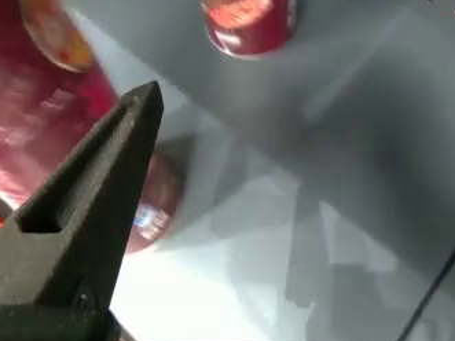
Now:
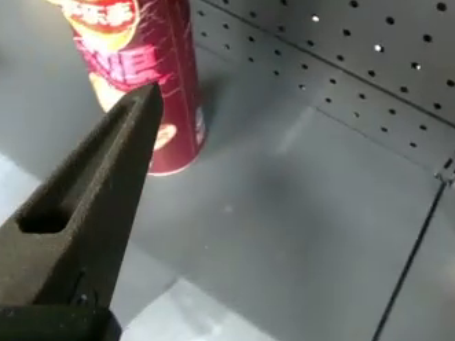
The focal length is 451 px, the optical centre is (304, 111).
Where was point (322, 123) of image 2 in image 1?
[418, 25]
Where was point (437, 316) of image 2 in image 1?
out of view
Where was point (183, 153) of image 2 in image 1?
[273, 33]
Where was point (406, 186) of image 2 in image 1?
out of view
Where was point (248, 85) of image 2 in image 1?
out of view
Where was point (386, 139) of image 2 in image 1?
out of view
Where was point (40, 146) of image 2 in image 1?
[136, 21]
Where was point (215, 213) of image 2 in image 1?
[302, 98]
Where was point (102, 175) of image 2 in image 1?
on the gripper
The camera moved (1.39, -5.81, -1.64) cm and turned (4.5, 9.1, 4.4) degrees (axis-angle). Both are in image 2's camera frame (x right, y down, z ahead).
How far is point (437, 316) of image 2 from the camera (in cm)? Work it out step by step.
Match in image 1: out of view, so can't triangulate
Depth by eye: about 30.7 cm
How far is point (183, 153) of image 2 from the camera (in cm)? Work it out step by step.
Match in image 1: (273, 33)
Lens distortion: small
Corrected for the turn = (273, 33) rotated by (-4.5, -9.1, -4.4) degrees = (196, 73)
Shift in y = 73 - 153 = -80 px
Pixels from centre = 73 - 111 = -38 px
Depth = (focal length * move down - pixels from centre * move ahead) / shift = (451 * (-5.81) - (-38) * (-1.64)) / (-80) = (-2620.31 - 62.32) / (-80) = -2682.63 / (-80) = 33.5 cm
